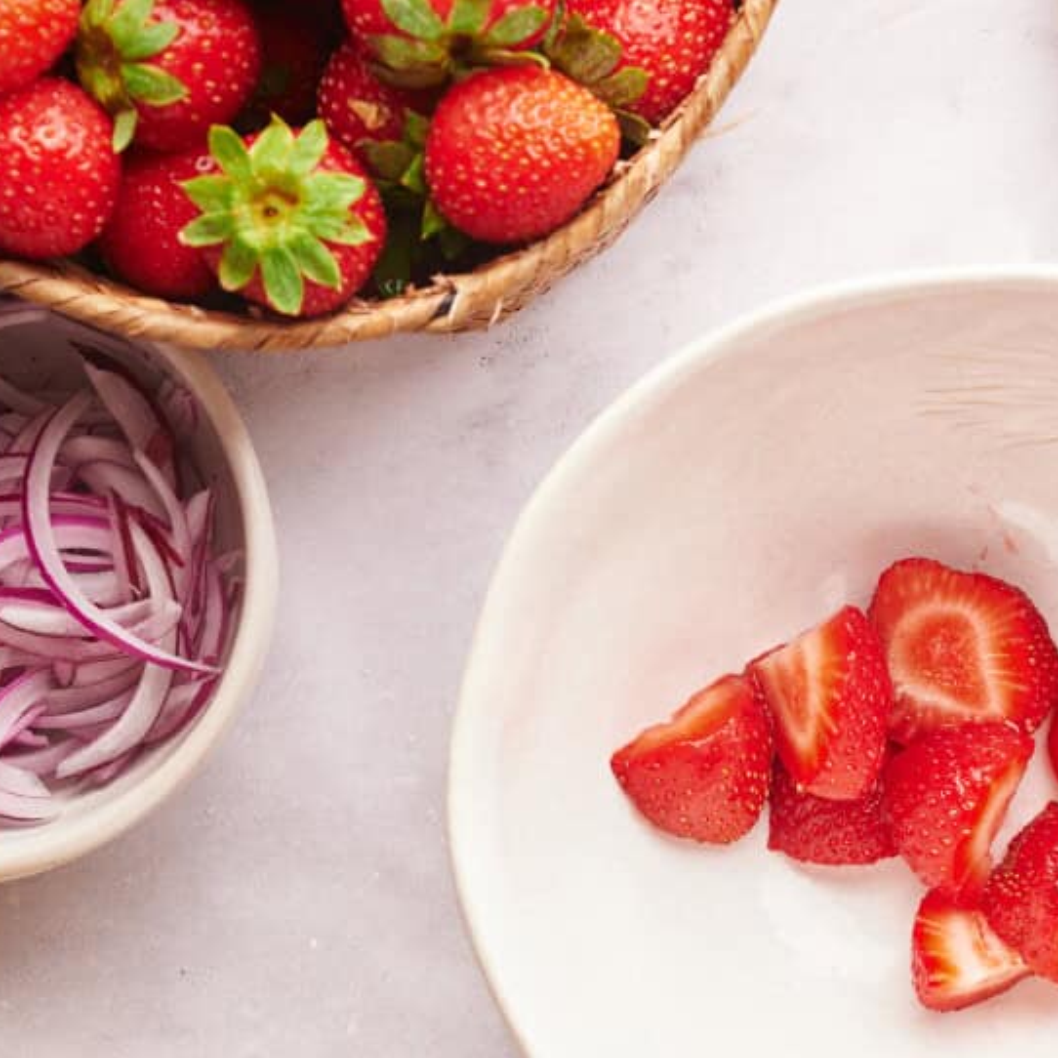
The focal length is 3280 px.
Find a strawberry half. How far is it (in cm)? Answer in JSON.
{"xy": [828, 705], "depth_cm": 51.9}
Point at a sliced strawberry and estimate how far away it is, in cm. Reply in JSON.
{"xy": [961, 651], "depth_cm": 53.0}
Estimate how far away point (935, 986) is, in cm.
52.2
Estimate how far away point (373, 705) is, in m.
0.54
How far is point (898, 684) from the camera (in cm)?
53.1
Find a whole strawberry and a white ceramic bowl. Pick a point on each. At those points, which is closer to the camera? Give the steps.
Whole strawberry: pixel (285, 219), depth ≈ 46.8 cm
White ceramic bowl: pixel (816, 967), depth ≈ 53.5 cm
Depths: 46.8 < 53.5
Answer: whole strawberry
